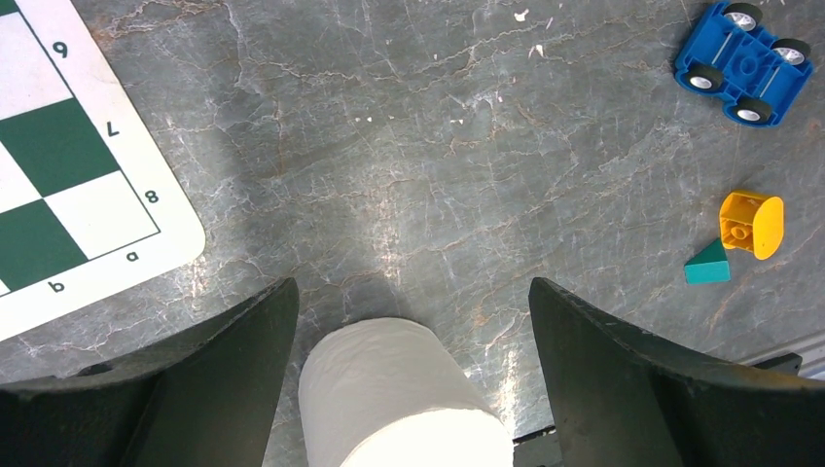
Input: Tell me whether the blue toy car seen at <746, 67> has to head closer to the camera or farther from the camera to reach the white roll seen at <396, 413>.
Output: closer
Input: With the white roll seen at <396, 413> as the reference, is the blue toy car seen at <746, 67> down or up on screen?
Output: up
Input: To line up with the blue toy car seen at <746, 67>, should the gripper head left or head right?
Output: right
Input: Compared with the blue toy car seen at <746, 67>, is the white roll seen at <396, 413> on the right or the left in the picture?
Output: left
